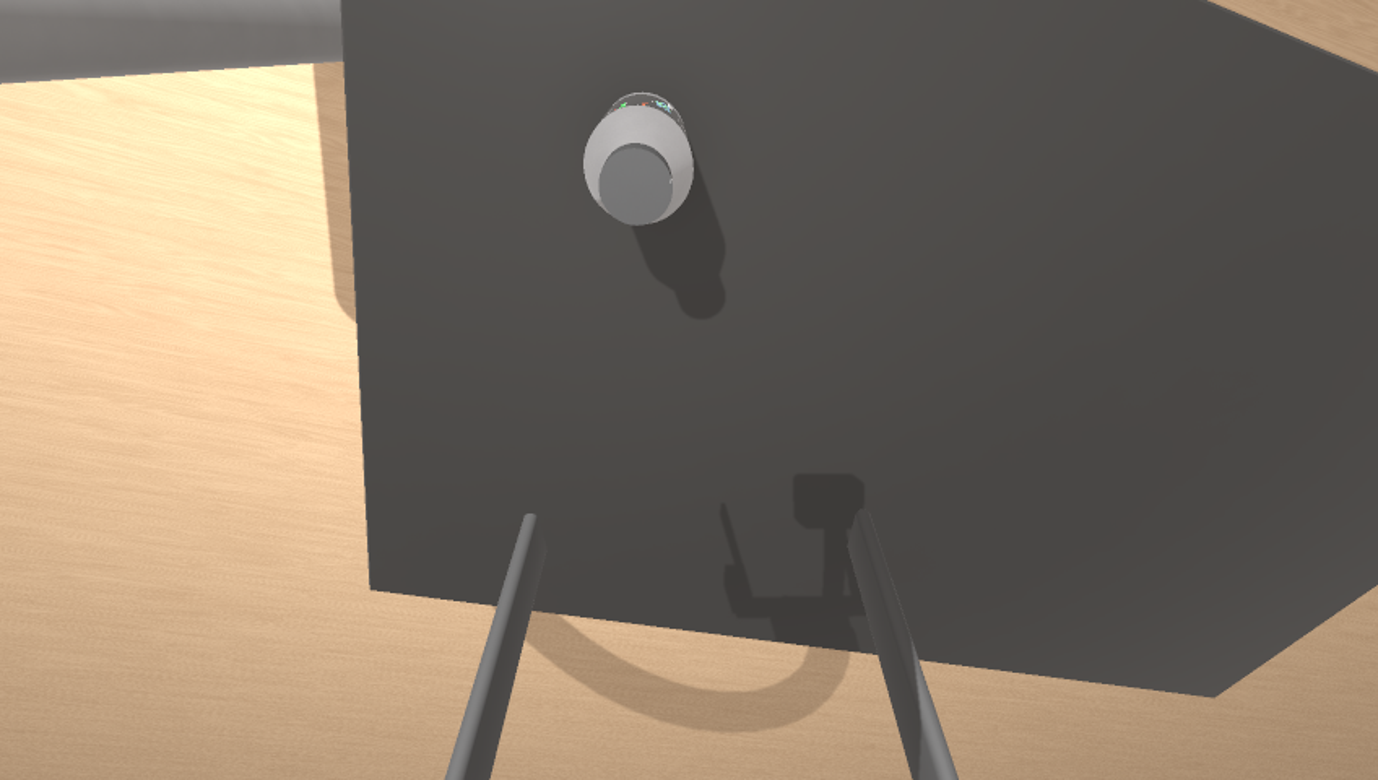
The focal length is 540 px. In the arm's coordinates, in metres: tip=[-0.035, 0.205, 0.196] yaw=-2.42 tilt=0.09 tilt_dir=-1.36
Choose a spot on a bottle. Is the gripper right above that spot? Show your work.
Bottle: at (637, 164)
Going straight down, the gripper lands at: (674, 226)
Offset right in the image ≈ -0.015 m
Offset up in the image ≈ 0.060 m
Image right, in the arm's axes = (cos(yaw), sin(yaw)) = (cos(-2.42), sin(-2.42)) = (-0.751, -0.661)
Image up, in the arm's axes = (-sin(yaw), cos(yaw)) = (0.661, -0.751)
Move = offset right * image right + offset up * image up = -0.015 * (-0.751, -0.661) + 0.060 * (0.661, -0.751) = (0.051, -0.035) m
New position = tip + move = (-0.035, 0.205) + (0.051, -0.035) = (0.016, 0.170) m
Length of the move = sqrt(0.051^2 + (-0.035)^2) = 0.062 m
Lined up (within 0.02 m)? 0.062 >= 0.02, so no
